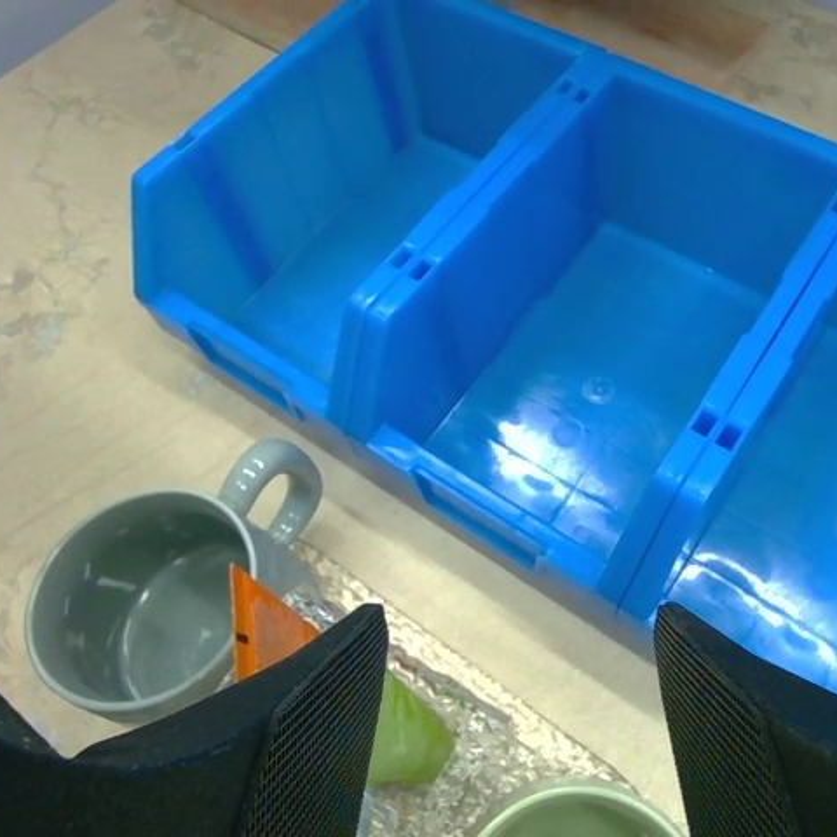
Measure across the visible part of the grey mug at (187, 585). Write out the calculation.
Real size ≈ 12.6 cm
Edge pixels: (32, 663), (303, 528)
Apparent size = √((303 − 32)² + (663 − 528)²) = 303 px
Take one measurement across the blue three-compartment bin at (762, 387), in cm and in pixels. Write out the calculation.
Real size ≈ 24.9 cm
Edge pixels: (555, 581), (744, 108)
Apparent size = √((744 − 555)² + (581 − 108)²) = 509 px
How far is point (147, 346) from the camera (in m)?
0.458
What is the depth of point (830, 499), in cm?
39.6
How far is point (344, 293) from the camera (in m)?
0.467
